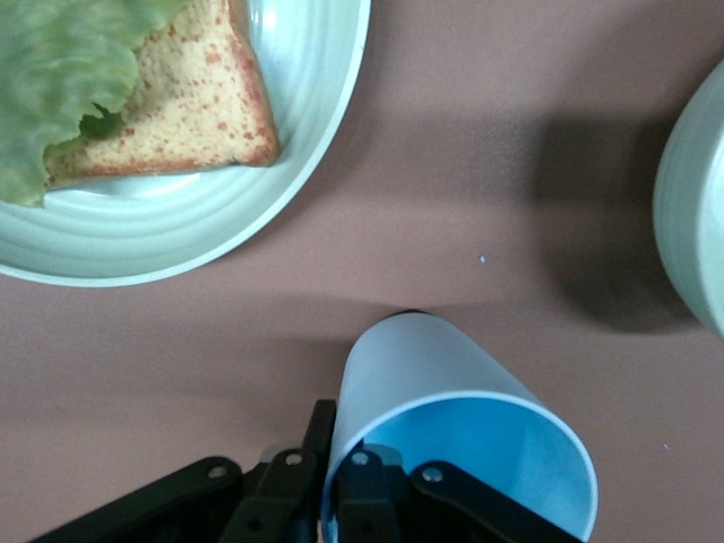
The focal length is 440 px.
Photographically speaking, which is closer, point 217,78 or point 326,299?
point 217,78

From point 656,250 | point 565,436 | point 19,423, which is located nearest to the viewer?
point 565,436

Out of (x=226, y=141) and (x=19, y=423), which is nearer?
(x=226, y=141)

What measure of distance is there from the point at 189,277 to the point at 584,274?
167 millimetres

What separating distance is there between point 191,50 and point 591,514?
18.1 centimetres

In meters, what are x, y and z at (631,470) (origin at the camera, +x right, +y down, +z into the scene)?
(0.132, 0.096, 0.215)

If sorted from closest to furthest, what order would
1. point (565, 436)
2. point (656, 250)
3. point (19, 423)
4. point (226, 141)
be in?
1. point (565, 436)
2. point (226, 141)
3. point (656, 250)
4. point (19, 423)

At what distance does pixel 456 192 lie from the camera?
175 millimetres

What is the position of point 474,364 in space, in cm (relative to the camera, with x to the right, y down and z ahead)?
(3.3, 2.7, 13.4)

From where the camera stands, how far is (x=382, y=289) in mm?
187

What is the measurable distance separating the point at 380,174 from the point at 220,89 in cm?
6.5

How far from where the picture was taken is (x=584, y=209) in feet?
0.58

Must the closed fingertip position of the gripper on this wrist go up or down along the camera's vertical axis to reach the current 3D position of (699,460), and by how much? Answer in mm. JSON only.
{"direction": "down", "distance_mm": 29}

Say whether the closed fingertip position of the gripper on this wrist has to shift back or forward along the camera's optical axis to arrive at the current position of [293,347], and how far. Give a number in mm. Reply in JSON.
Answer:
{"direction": "forward", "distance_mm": 30}

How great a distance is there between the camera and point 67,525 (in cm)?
9.2

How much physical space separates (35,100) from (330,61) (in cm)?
8.9

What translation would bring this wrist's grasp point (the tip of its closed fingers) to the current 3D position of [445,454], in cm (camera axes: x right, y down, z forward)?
(4.5, 1.4, 2.4)

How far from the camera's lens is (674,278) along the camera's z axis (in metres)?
0.15

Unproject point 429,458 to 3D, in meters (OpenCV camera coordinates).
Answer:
(0.028, 0.079, 0.189)

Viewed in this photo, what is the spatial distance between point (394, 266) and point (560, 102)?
0.09 metres

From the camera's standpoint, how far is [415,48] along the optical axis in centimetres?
16.0

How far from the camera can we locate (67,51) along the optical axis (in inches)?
4.77

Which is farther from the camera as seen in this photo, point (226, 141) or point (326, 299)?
point (326, 299)

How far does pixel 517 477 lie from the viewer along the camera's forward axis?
0.502ft

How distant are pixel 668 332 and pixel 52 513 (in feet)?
1.01

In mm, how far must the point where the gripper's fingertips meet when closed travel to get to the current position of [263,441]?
61

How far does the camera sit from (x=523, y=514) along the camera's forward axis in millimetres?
96
